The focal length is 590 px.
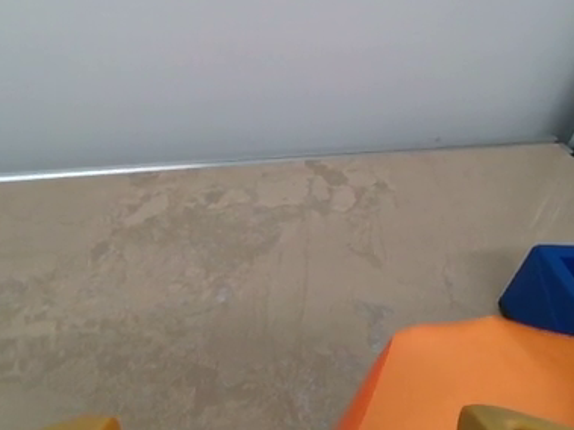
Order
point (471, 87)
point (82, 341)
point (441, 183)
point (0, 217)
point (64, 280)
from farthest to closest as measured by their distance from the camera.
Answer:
point (471, 87) > point (441, 183) > point (0, 217) > point (64, 280) > point (82, 341)

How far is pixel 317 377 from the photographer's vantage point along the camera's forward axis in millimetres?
388

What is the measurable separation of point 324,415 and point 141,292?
152 millimetres

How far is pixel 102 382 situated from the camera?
1.162 ft

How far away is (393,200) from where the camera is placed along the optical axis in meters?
0.564

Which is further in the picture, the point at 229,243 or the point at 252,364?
the point at 229,243

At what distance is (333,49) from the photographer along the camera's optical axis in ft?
1.963

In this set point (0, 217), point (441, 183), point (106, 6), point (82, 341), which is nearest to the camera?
point (82, 341)

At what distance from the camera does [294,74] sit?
23.70 inches

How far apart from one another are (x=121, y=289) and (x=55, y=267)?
5.2cm

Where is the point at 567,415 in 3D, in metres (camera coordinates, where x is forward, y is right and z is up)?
(0.177, 0.085, -0.061)

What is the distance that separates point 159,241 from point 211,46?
0.199 m

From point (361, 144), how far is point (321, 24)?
0.169 metres

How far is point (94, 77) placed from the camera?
1.719ft

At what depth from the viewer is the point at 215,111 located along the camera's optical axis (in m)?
0.594

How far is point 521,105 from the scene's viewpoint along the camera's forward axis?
2.515 ft

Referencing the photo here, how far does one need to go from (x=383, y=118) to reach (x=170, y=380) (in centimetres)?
42.9

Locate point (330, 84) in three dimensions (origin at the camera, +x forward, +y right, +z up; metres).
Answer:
(0.626, 0.046, 0.138)

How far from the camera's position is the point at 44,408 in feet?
1.095

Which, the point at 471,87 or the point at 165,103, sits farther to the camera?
the point at 471,87

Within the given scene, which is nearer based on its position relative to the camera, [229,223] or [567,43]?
[229,223]

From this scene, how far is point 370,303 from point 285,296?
2.58 inches

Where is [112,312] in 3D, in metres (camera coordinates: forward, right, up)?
(0.396, -0.117, -0.066)
